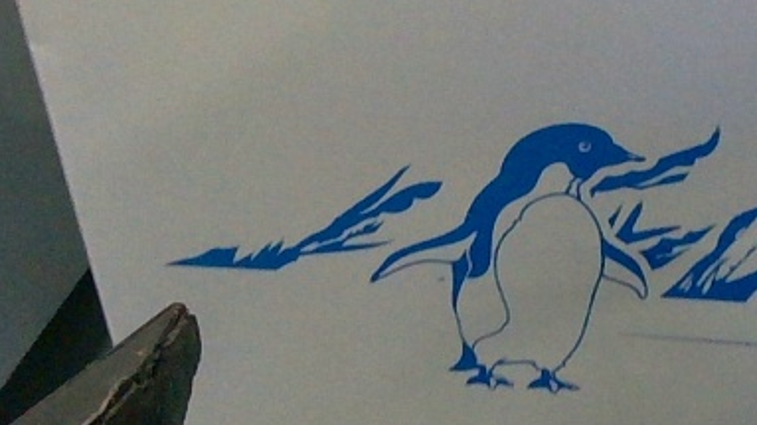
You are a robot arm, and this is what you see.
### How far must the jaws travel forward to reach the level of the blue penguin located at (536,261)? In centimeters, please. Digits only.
13.6

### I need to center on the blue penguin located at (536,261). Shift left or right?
right

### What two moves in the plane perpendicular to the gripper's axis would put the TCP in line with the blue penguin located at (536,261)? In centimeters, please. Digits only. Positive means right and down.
2.3, 8.8

